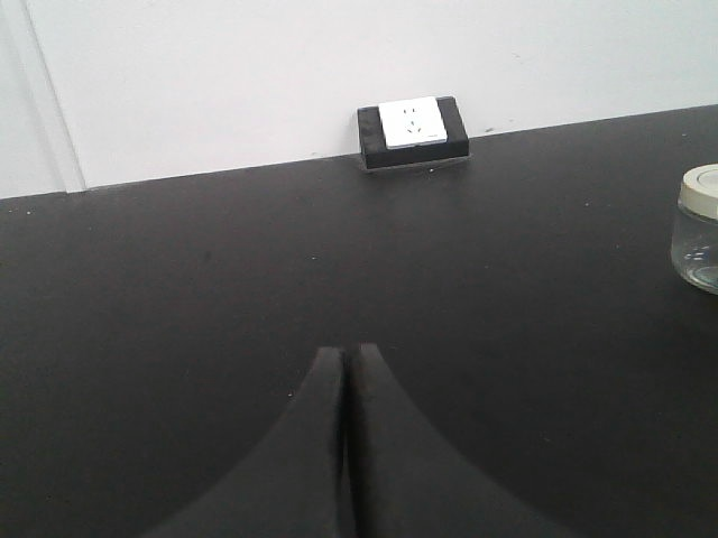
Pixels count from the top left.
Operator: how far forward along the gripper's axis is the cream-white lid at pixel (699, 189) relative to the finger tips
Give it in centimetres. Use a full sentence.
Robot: The cream-white lid at pixel (699, 189) lies ahead of the gripper tips, along the gripper axis, by 27.4 cm.
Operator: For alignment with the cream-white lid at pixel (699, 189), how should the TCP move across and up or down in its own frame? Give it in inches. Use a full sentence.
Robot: To line the gripper up with the cream-white lid at pixel (699, 189) in its own frame, it should move 9.9 in right and 1.5 in down.
